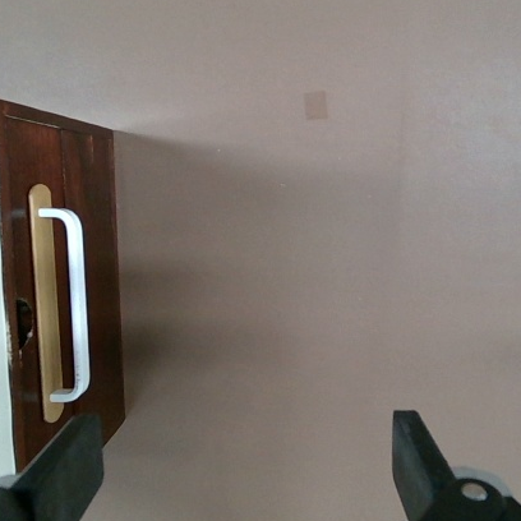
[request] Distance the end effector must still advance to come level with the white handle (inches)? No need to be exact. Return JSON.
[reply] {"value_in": 10}
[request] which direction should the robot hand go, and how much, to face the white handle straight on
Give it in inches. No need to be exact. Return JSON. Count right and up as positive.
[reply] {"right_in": -7, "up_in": -5}
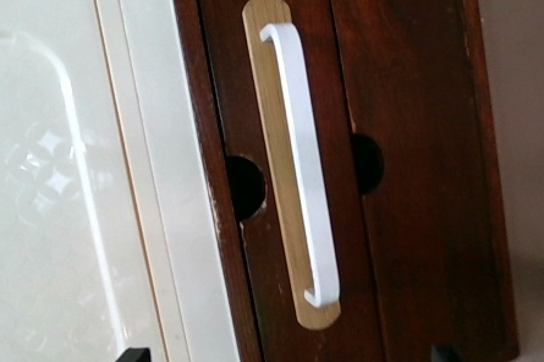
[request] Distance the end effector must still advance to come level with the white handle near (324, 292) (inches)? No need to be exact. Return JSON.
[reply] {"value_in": 4}
